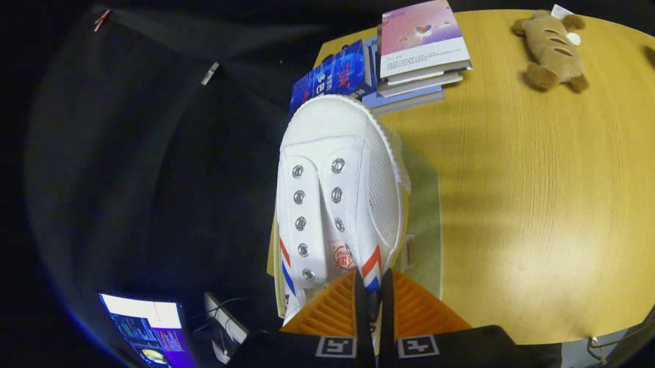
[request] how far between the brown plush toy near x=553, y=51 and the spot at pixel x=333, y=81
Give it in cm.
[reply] Roughly 48.0 cm.
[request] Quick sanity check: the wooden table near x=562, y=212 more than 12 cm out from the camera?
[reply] Yes.
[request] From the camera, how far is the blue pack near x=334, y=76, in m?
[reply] Roughly 0.528 m.
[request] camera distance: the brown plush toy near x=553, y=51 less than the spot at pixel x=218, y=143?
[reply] Yes.
